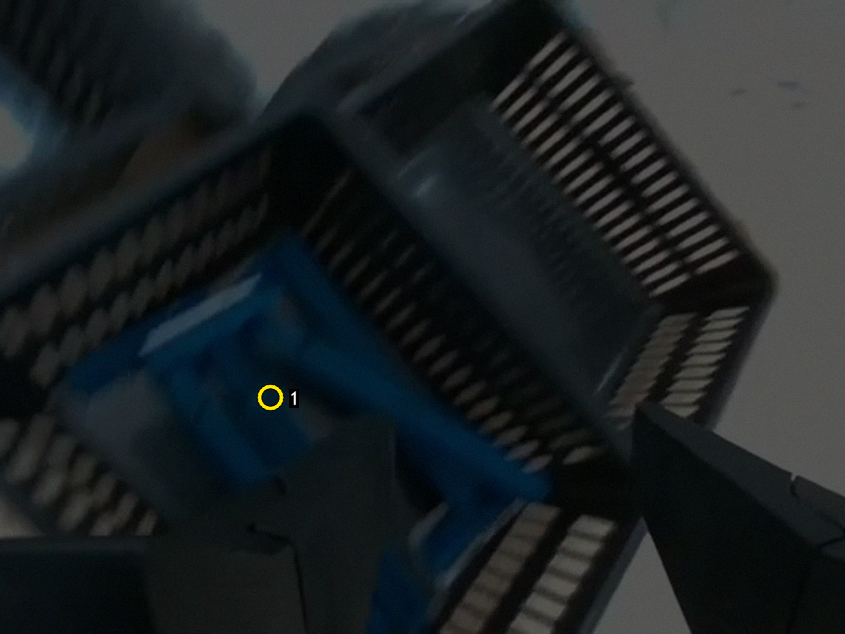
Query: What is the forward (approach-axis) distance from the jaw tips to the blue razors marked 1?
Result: 4.6 cm.
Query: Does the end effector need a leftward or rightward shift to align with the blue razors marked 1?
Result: Left.
